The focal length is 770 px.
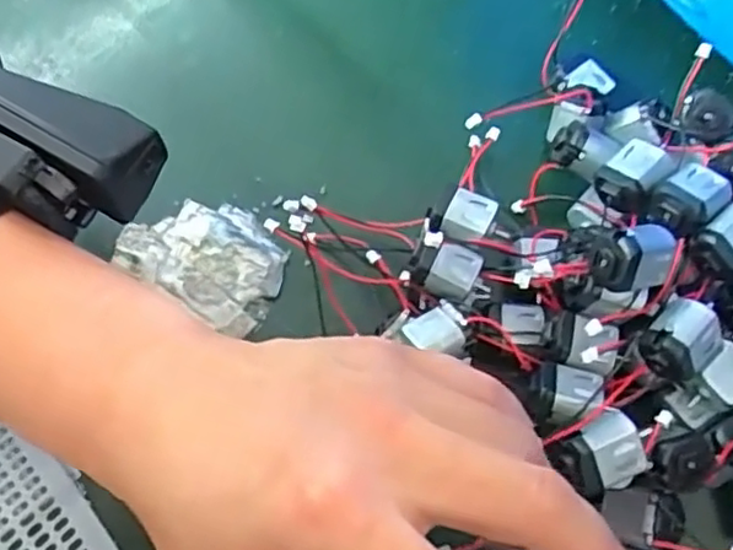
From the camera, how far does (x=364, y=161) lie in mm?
413

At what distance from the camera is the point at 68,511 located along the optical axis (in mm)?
262

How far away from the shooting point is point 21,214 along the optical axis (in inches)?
9.01

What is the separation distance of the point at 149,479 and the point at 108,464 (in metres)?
0.017

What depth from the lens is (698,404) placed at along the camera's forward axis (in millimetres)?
255

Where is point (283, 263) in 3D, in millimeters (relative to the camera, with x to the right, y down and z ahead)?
(-33, -5, 297)

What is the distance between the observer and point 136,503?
190mm

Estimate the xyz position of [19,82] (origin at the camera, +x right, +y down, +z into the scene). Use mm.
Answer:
(-110, -61, 240)

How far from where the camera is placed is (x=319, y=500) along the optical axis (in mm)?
153

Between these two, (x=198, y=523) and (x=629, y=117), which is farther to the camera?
(x=629, y=117)

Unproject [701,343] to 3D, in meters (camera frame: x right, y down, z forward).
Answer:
(0.104, 0.021, 0.241)

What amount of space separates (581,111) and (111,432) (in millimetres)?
201

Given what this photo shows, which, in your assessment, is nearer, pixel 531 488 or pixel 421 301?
pixel 531 488

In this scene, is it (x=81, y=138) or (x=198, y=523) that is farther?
(x=81, y=138)

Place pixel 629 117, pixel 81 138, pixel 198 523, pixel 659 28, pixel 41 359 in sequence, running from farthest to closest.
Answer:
1. pixel 659 28
2. pixel 629 117
3. pixel 81 138
4. pixel 41 359
5. pixel 198 523

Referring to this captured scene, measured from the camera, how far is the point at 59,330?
0.679ft

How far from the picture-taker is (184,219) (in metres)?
0.304

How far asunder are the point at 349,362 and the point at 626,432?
90 millimetres

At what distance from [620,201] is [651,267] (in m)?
0.036

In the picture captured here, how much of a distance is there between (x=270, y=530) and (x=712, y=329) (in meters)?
0.155

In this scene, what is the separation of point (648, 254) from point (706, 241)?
0.097 ft

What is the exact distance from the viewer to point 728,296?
252 mm

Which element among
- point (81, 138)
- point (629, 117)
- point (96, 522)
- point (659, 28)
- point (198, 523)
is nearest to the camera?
point (198, 523)
